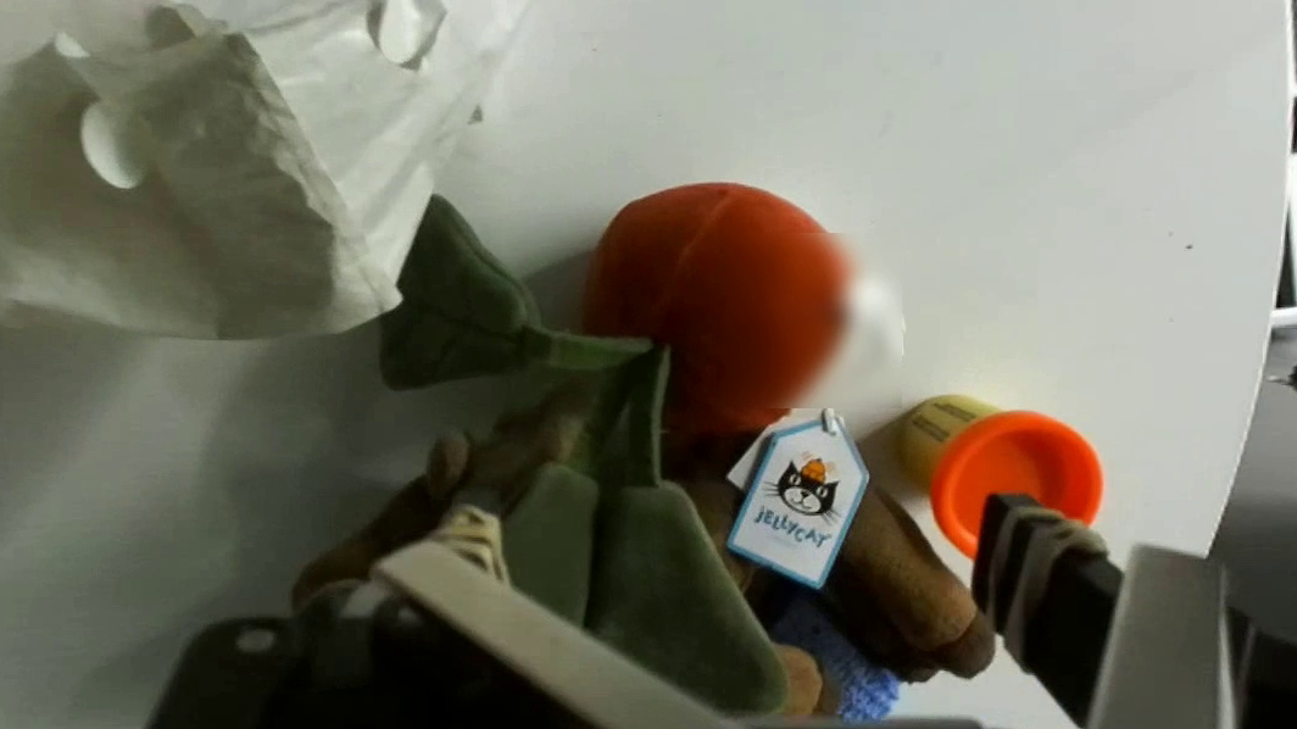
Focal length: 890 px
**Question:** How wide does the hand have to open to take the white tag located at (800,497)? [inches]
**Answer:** 1.6 in

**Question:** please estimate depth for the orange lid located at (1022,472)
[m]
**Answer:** 0.286 m

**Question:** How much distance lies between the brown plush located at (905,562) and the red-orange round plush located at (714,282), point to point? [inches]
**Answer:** 4.7 in

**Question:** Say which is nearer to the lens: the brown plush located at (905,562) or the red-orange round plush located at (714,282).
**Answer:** The red-orange round plush

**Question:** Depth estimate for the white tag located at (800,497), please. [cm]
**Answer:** 28.7 cm

